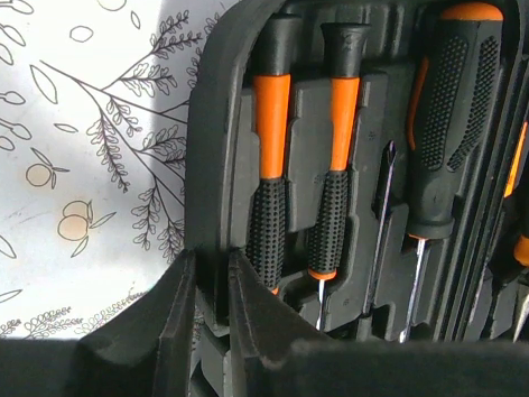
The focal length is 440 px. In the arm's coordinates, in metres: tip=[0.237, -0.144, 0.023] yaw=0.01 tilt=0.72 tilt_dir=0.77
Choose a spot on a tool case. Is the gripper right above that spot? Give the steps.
Tool case: at (463, 304)
Where the gripper would land: (186, 239)
Error right in the picture: about 0.160 m
Error up in the picture: about -0.073 m
Picture right, in the arm's axes = (cos(yaw), sin(yaw)) = (cos(0.01), sin(0.01)) = (1.000, 0.010)
Picture up, in the arm's axes = (-sin(yaw), cos(yaw)) = (-0.010, 1.000)
Move = error right * picture right + error up * picture up = 0.160 * (1.000, 0.010) + (-0.073) * (-0.010, 1.000) = (0.161, -0.071) m
New position = tip + move = (0.237, -0.144) + (0.161, -0.071) = (0.398, -0.215) m
Distance to move = sqrt(0.161^2 + (-0.071)^2) = 0.176 m
Lined up (within 0.02 m)? 0.176 >= 0.02, so no
